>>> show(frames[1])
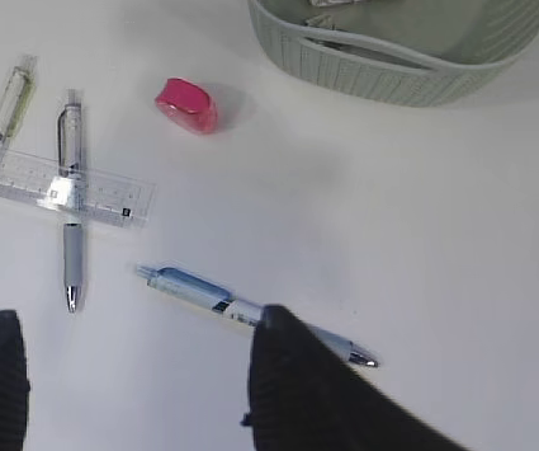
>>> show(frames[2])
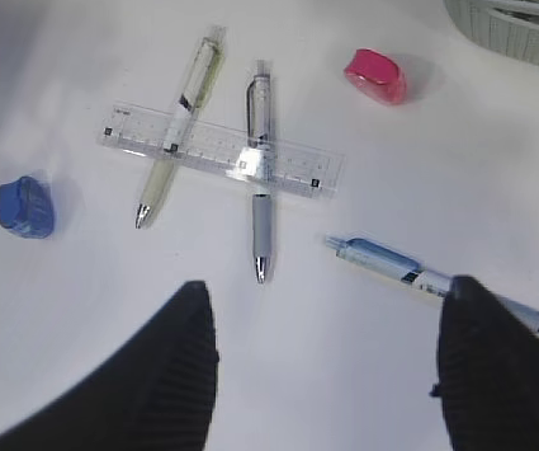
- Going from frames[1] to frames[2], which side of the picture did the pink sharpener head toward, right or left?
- right
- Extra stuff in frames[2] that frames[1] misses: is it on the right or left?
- left
